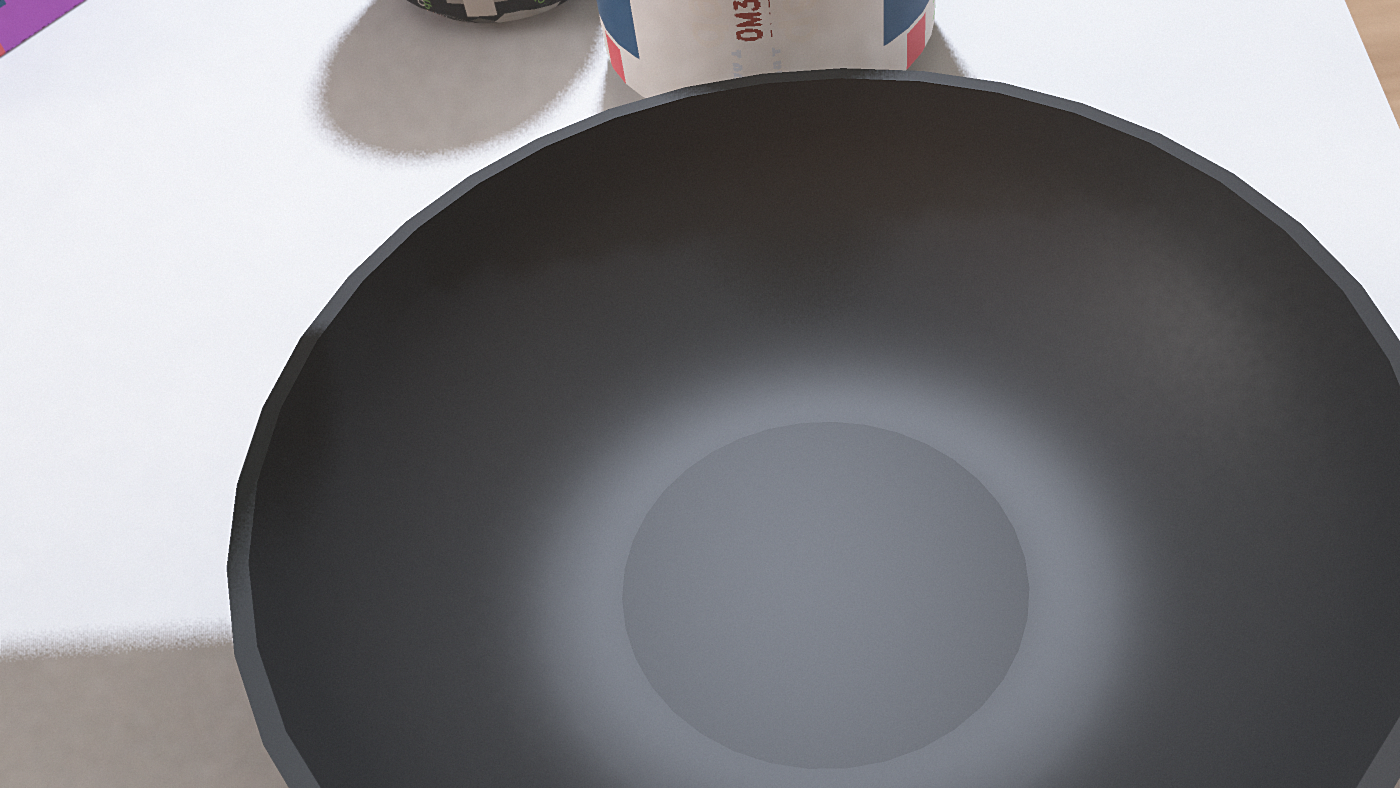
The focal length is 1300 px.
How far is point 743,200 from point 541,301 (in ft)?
0.14

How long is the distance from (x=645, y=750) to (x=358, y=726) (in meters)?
0.04

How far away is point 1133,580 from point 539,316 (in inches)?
4.34

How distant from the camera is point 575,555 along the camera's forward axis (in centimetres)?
22.0

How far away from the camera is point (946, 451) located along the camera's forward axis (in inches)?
8.91

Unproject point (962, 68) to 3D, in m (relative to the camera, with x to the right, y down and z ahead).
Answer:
(0.061, -0.076, 0.303)

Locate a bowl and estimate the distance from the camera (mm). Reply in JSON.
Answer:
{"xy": [832, 466], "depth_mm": 227}

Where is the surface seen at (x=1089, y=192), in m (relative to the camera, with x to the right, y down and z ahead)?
(0.067, -0.035, 0.223)

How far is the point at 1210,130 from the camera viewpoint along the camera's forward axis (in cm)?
27.9

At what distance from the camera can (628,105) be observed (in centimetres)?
23.4

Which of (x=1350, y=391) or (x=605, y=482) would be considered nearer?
(x=1350, y=391)

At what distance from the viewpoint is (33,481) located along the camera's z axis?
25.0cm

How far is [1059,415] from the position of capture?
0.22m

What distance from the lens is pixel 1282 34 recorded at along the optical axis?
0.978 feet

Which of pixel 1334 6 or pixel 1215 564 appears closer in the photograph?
pixel 1215 564

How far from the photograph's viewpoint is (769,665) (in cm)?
20.3

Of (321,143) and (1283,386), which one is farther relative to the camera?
(321,143)

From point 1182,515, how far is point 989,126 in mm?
75
